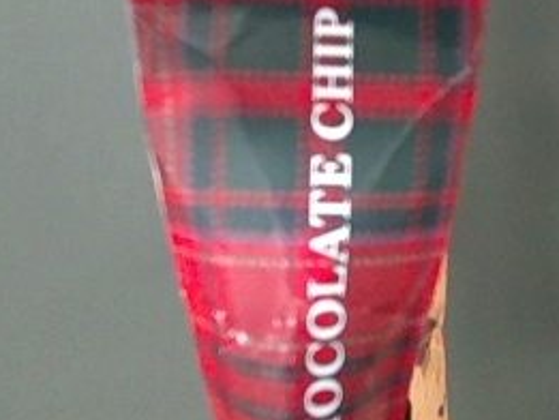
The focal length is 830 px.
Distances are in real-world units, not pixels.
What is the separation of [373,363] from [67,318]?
0.300 meters

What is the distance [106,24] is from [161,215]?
78 mm

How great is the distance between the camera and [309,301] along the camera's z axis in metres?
0.087

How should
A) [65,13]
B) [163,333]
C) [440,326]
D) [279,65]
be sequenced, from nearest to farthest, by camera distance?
[279,65] → [440,326] → [65,13] → [163,333]

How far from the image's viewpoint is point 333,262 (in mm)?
85

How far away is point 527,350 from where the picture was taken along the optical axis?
32.8 centimetres

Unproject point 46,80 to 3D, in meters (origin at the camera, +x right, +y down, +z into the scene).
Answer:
(-0.089, -0.050, 0.332)

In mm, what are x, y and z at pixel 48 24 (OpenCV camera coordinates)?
(-86, -70, 323)

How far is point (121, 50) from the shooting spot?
1.050 feet

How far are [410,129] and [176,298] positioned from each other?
0.283 meters

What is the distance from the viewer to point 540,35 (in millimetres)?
281

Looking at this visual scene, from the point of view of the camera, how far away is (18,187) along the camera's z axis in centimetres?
35.4

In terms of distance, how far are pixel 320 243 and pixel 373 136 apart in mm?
12

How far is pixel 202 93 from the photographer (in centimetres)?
8.3

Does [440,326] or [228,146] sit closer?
[228,146]

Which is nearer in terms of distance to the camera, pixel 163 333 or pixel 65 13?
pixel 65 13

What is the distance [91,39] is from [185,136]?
25.1cm

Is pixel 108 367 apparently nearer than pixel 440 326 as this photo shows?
No

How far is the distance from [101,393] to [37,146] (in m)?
0.113

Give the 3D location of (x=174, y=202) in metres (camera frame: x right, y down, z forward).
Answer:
(-0.010, -0.001, 0.088)

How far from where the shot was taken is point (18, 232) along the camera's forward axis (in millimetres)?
362

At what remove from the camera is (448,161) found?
84 mm

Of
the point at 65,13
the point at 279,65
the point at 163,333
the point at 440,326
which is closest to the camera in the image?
the point at 279,65
